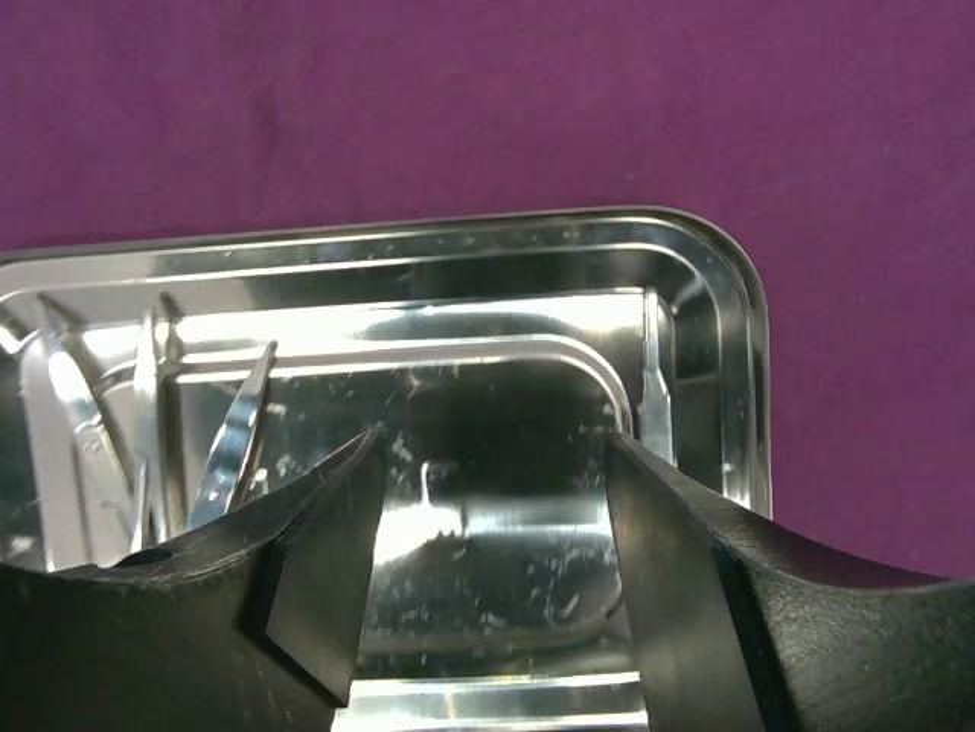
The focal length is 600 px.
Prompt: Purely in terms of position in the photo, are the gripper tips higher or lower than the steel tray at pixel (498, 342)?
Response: lower

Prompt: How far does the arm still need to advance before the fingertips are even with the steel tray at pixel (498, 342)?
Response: about 37 mm

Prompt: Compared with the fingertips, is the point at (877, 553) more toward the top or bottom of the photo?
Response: bottom

